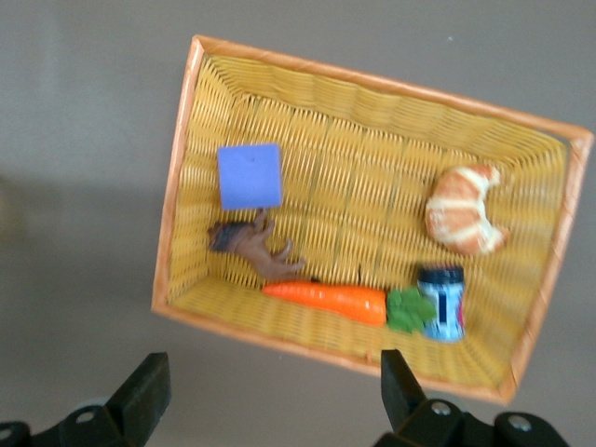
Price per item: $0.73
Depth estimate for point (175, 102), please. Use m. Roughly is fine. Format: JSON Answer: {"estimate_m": 0.42}
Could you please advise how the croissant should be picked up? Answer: Gently, without squeezing hard
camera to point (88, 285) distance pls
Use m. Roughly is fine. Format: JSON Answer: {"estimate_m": 0.45}
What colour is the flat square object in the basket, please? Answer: Blue
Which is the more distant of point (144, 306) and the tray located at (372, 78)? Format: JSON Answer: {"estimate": "point (144, 306)"}
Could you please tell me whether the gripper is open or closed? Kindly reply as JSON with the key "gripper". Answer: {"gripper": "open"}
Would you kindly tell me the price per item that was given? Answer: $0.73
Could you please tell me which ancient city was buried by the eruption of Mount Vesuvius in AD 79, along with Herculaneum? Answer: The city of Pompeii was buried by that eruption.
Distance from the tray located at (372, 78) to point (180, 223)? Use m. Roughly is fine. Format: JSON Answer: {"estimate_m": 0.24}
